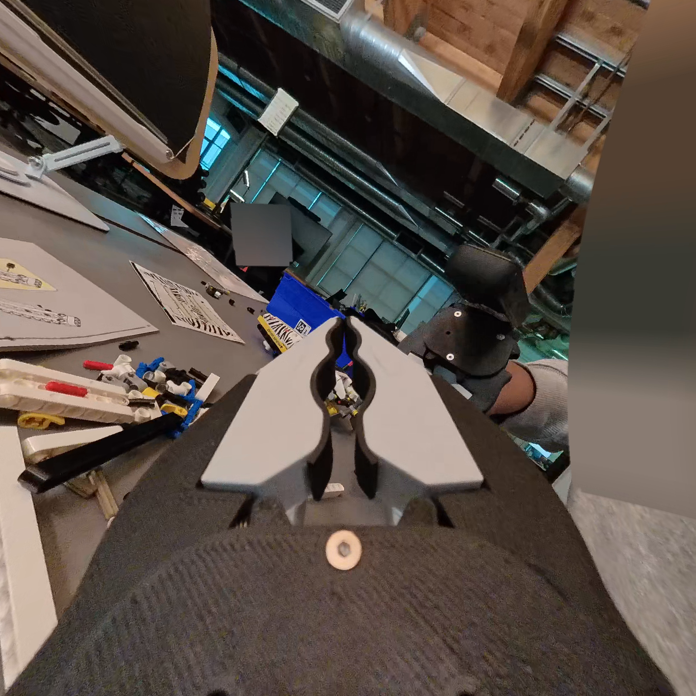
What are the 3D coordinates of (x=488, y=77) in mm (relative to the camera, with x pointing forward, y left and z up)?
(2867, -1351, 2610)

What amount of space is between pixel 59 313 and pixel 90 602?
23.3 centimetres

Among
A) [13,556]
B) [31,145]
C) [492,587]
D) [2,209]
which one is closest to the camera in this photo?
[492,587]

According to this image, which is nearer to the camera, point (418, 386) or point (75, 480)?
point (418, 386)

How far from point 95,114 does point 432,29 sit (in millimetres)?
4023

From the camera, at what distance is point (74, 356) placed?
186mm

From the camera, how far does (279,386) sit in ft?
0.297

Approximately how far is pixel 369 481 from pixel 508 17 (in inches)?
150.35

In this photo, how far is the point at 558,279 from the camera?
3.748 meters

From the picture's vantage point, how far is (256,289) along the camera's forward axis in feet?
9.031

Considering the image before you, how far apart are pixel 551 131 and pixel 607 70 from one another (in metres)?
0.601

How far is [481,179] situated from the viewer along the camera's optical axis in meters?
3.789

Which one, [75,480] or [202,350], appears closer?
[75,480]

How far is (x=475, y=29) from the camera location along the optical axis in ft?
8.713

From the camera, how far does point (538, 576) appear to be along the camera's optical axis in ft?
0.156

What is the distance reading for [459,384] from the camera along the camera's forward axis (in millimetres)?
241

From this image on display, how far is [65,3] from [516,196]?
328.5 cm

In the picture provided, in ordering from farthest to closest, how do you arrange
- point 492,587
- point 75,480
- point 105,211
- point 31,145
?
point 31,145, point 105,211, point 75,480, point 492,587

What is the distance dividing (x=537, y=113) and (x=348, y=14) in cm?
190.3

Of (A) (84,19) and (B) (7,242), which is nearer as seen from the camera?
(B) (7,242)

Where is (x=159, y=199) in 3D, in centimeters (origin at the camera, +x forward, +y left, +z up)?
(220.0, 139.5, 109.2)

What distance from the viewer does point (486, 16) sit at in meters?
2.511

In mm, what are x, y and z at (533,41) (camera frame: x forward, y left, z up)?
(2087, -1299, 2157)
